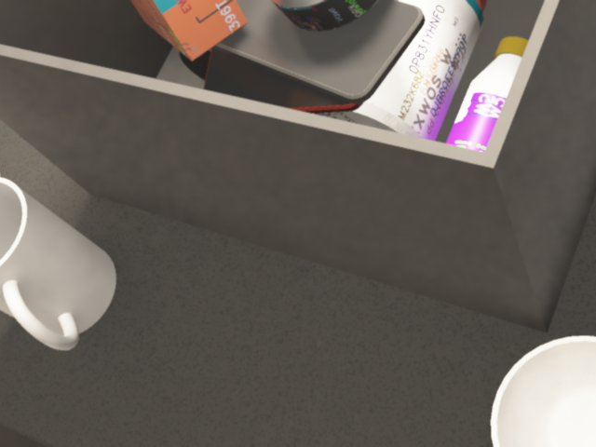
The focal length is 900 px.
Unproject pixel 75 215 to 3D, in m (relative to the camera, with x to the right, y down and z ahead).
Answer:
(-0.178, -0.006, 0.730)

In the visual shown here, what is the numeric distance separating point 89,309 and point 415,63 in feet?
0.97

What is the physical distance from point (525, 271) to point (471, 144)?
13.1 centimetres

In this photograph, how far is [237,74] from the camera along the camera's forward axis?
62.7 cm

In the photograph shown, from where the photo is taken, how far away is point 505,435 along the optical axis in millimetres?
522

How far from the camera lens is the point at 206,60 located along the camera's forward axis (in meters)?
0.68

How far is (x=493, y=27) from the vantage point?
2.186ft

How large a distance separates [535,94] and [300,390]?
0.28 meters

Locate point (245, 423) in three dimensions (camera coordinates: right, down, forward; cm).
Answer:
(-3.5, 13.3, 60.4)

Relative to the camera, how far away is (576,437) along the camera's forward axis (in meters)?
0.52

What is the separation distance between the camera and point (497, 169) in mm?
379

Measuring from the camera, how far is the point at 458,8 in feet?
1.97

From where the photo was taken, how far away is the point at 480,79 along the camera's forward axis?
60.1cm

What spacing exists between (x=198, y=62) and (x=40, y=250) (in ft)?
0.61

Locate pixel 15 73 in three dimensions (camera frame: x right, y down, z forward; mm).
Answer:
(-163, -87, 526)

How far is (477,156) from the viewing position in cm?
37.8
